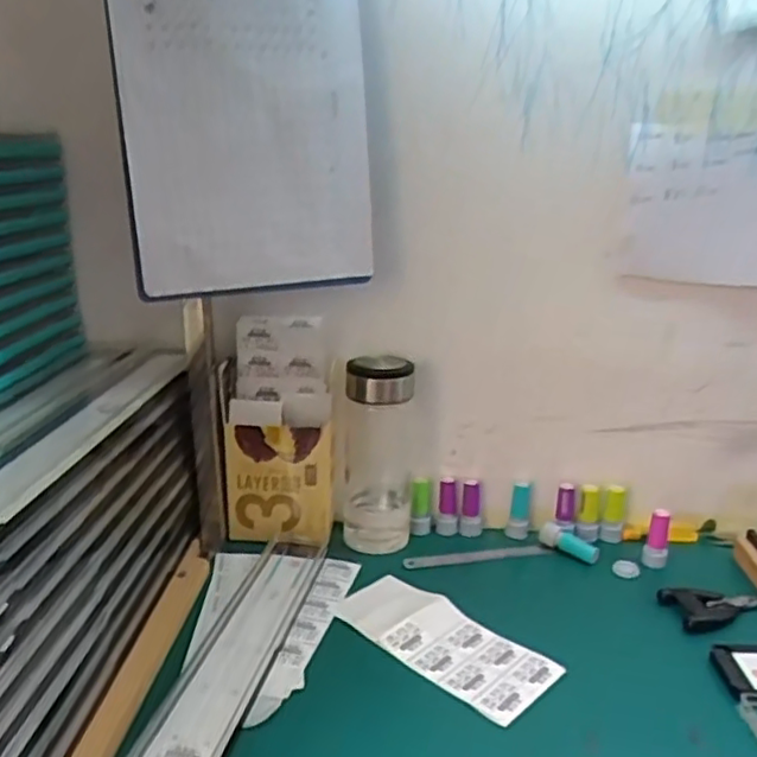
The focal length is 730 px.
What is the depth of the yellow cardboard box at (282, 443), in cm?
75.2
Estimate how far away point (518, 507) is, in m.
0.775
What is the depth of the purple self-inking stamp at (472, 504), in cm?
78.9
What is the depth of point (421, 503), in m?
0.780
